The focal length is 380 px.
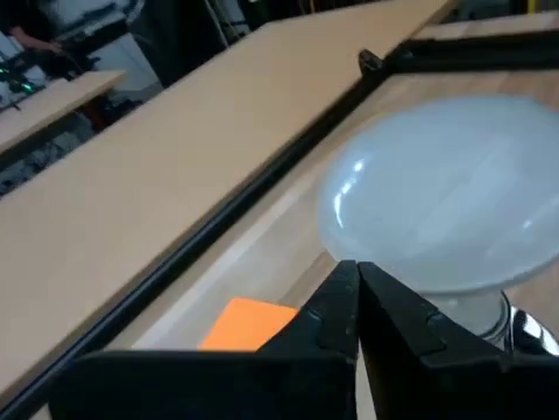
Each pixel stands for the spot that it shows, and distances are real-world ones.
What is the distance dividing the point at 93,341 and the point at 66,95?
197.1 cm

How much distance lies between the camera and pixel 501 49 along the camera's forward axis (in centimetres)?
47.7

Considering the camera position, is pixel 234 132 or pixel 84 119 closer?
pixel 234 132

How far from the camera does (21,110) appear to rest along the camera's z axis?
87.92 inches

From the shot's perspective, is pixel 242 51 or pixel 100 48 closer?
pixel 242 51

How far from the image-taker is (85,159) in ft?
3.043

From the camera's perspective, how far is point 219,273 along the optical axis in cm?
39.7

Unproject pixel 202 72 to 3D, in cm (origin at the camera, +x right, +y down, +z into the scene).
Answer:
(-22.2, -39.7, 112.0)

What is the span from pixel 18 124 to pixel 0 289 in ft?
5.356

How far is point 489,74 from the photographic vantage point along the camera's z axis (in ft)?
1.533

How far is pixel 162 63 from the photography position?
160.7cm

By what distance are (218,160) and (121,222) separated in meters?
0.173

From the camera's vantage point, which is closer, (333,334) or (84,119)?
(333,334)

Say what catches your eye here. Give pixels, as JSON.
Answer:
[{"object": "globe", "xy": [403, 274]}]

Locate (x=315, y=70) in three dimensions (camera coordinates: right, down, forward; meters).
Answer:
(0.071, -0.274, 0.743)

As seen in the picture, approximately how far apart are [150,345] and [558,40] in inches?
22.59

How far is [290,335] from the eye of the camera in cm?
6.3

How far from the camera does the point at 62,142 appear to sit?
219.2cm
